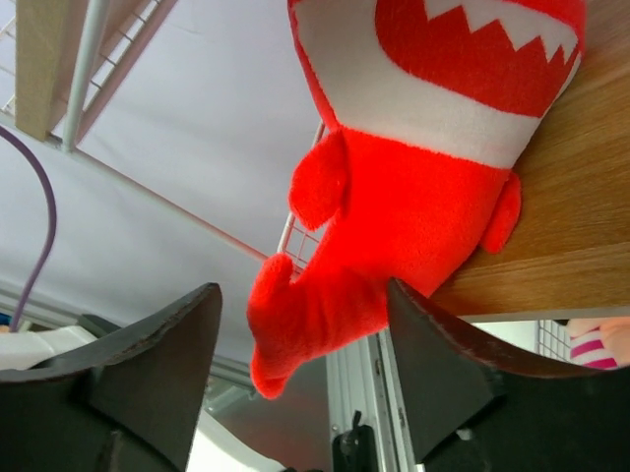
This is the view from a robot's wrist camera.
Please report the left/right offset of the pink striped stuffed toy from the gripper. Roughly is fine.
Probably 18cm right.
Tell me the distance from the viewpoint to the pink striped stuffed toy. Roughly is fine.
It's 24cm away.
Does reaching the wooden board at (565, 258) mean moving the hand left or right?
Right, no doubt.
